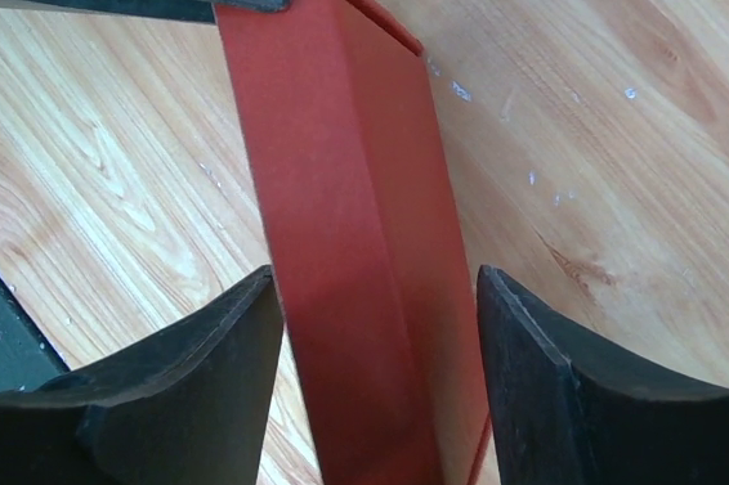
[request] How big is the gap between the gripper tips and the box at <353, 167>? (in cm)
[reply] About 4.7 cm.
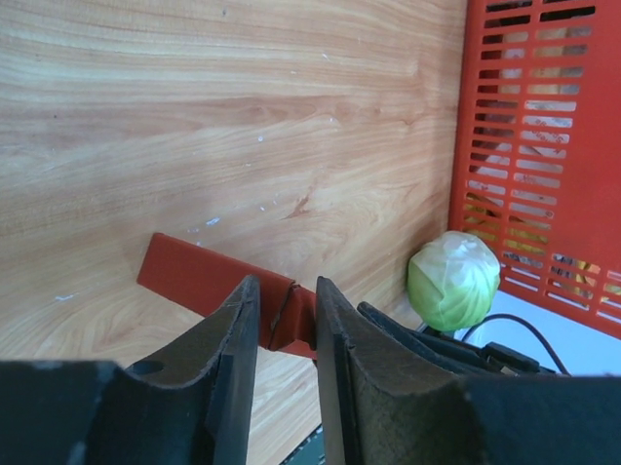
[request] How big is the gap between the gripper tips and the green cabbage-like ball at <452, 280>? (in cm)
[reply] About 29.3 cm.
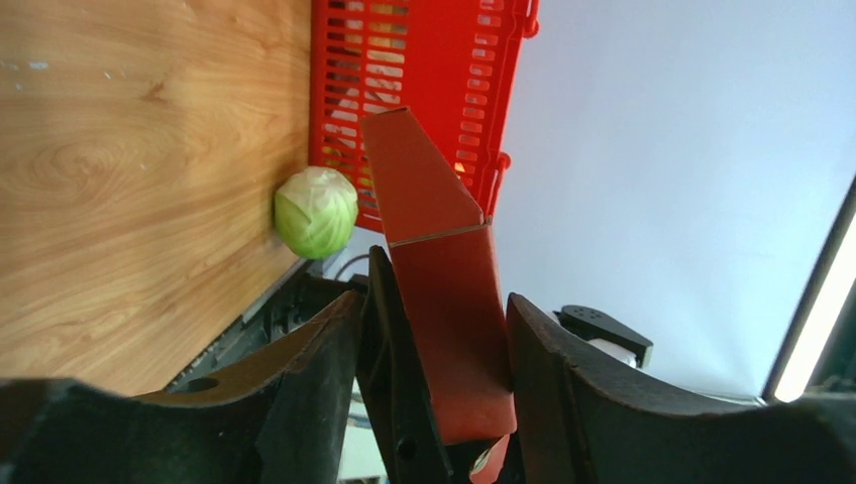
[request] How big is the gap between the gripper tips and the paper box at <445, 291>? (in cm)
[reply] About 2.4 cm.
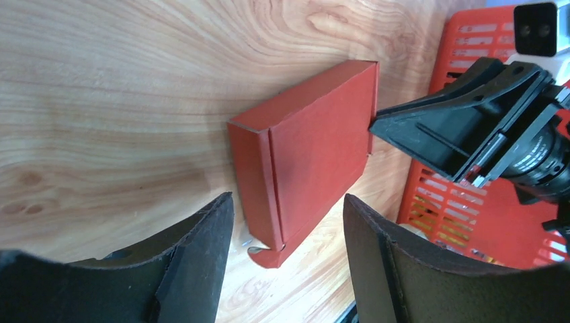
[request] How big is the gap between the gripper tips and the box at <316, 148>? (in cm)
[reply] About 3.9 cm.
